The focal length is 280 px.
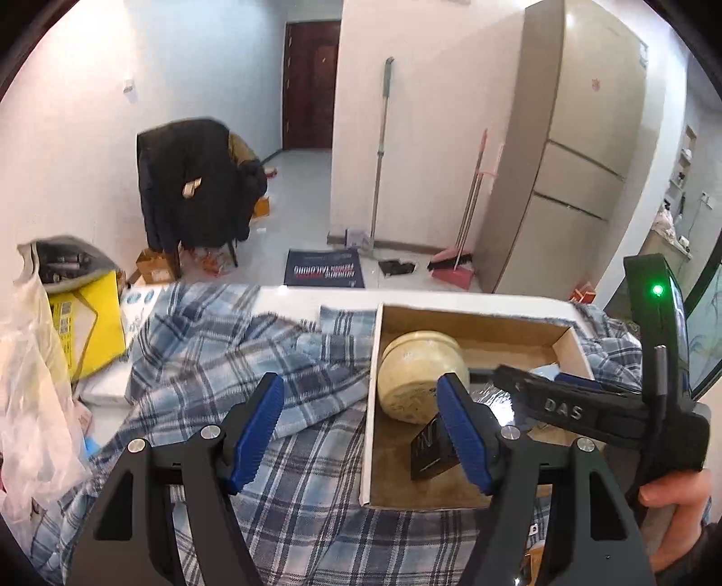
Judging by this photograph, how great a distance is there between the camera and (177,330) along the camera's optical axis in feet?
0.82

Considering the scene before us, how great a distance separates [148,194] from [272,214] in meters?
1.19

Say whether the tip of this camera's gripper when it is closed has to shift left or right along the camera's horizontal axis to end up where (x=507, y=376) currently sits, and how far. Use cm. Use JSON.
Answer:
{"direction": "right", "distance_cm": 10.4}

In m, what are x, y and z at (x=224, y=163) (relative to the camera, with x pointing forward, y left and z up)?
(1.012, 0.606, 0.625)

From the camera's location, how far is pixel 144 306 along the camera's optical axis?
269mm

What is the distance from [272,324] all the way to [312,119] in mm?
4083

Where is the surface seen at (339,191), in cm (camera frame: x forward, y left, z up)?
(151.8, 12.5, 65.4)

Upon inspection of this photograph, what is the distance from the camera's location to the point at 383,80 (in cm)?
105.9

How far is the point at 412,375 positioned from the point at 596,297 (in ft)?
6.04

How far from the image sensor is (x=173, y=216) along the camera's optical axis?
41.40 inches

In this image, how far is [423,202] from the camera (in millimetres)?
1497

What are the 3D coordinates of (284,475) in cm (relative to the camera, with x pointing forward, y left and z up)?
(18.3, 6.1, -13.6)

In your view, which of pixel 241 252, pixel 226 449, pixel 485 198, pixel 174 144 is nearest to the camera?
pixel 226 449

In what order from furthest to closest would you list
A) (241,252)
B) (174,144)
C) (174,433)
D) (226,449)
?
(241,252) → (174,144) → (174,433) → (226,449)

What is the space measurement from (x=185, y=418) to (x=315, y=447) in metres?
0.11

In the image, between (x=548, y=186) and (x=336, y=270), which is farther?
(x=336, y=270)

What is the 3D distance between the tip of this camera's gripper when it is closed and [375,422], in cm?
11.2

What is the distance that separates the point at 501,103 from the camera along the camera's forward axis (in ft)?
3.40

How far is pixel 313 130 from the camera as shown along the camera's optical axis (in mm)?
3418

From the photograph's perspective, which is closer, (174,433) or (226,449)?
(226,449)

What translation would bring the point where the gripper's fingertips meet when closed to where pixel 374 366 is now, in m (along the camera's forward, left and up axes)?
(0.085, -0.011, -0.015)

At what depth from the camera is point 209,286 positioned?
1.069 feet

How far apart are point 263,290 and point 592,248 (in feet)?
5.00

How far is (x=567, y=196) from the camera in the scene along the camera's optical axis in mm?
904

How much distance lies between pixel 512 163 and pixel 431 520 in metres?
1.47

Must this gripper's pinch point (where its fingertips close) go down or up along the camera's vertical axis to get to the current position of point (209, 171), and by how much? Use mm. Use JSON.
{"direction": "up", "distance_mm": 619}
